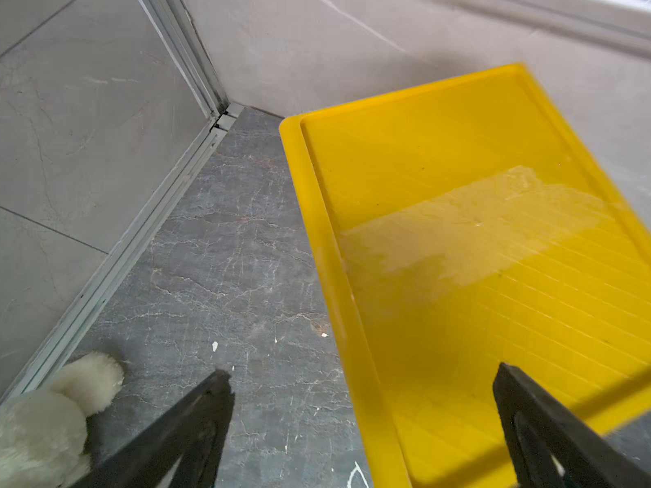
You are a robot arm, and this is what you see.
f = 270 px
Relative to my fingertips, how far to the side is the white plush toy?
left: 28.9 centimetres
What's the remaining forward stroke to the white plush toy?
about 12.6 centimetres
